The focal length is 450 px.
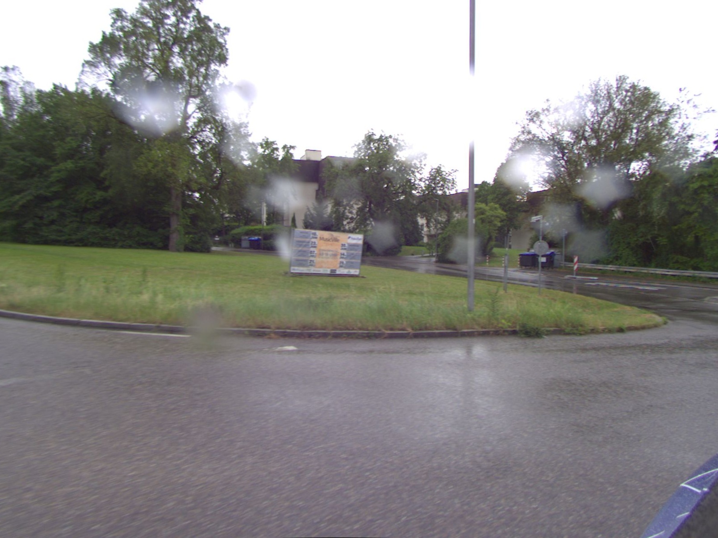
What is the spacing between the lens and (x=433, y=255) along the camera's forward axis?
162 feet

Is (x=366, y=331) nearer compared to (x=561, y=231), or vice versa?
(x=366, y=331)

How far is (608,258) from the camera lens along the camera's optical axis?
34.5m

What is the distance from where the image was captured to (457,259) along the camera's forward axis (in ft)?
144

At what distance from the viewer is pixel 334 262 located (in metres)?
19.1

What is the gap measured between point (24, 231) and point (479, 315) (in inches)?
1701

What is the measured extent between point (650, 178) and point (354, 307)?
30.6m

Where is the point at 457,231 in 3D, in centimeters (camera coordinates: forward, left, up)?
(4357, -947, 355)

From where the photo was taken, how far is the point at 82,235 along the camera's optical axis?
1455 inches

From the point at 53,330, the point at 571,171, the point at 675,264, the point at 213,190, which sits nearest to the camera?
the point at 53,330

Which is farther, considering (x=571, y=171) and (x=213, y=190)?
(x=213, y=190)

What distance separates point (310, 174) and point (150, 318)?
67.8 meters

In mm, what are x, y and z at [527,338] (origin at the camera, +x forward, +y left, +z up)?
(8796, -3240, -1285)

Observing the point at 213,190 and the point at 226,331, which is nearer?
the point at 226,331

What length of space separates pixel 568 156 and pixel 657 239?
8764mm

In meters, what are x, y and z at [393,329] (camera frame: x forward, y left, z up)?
(8.35, -0.63, -1.08)

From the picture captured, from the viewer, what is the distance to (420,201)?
53833mm

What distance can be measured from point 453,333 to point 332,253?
430 inches

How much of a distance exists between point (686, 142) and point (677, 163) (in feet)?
8.46

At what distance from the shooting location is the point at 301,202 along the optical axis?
73777 mm

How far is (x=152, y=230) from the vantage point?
40.5 meters

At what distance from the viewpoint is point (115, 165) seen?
36.3m

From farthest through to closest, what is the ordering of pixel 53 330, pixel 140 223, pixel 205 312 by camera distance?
pixel 140 223
pixel 205 312
pixel 53 330
